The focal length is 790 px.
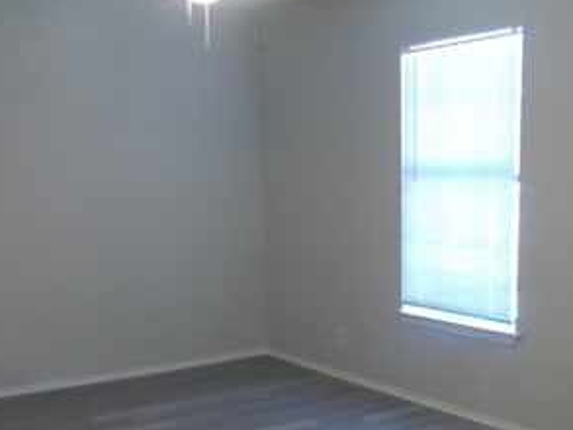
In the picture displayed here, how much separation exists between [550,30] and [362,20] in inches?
59.5

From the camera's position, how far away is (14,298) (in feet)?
17.1

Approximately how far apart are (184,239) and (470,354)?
237 centimetres

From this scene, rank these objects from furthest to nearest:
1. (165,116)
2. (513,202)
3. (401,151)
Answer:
(165,116), (401,151), (513,202)

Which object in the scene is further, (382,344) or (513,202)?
(382,344)

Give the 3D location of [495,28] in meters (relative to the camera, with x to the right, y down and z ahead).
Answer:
(1.08, -0.96, 4.11)

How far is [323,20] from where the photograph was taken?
17.8ft

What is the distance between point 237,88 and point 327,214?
1.22m

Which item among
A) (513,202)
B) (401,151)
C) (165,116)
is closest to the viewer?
(513,202)

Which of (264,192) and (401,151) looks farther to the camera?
(264,192)

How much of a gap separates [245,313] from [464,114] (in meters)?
2.51

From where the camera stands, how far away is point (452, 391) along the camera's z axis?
445 cm

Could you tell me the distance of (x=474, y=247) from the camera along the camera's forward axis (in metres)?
4.31

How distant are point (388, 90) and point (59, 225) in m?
2.28

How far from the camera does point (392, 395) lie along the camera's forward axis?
4.83 metres

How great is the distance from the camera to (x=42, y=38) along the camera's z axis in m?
5.27

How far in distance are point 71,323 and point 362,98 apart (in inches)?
95.0

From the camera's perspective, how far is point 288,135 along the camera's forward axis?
5.82m

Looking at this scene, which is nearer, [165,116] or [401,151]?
[401,151]

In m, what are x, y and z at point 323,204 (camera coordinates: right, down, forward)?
(0.26, -0.07, 5.50)

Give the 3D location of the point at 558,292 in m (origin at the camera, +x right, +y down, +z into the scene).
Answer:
(1.35, 0.38, 3.79)

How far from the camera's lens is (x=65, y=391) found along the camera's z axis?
5.22m

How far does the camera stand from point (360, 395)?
486 centimetres
